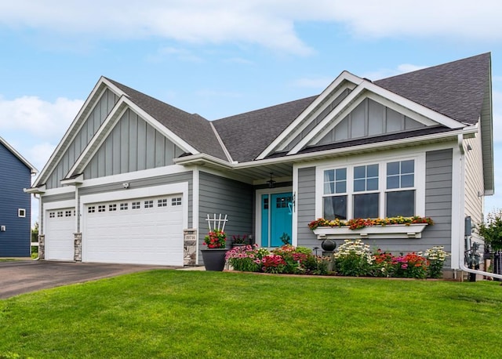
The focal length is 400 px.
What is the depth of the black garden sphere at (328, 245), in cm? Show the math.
Edges: (320, 245), (336, 245)
True size ≈ 37.2 cm
Size in the image = 336 - 320 = 16 px
Distance = focal length × true size / size in the image = 400 × 37.2 / 16 = 930.0 cm
